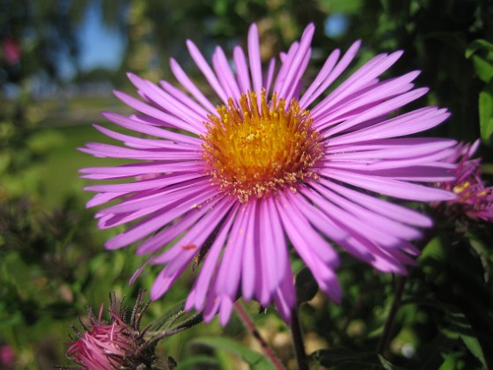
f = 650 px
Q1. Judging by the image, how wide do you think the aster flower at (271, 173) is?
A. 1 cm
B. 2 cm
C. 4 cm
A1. C

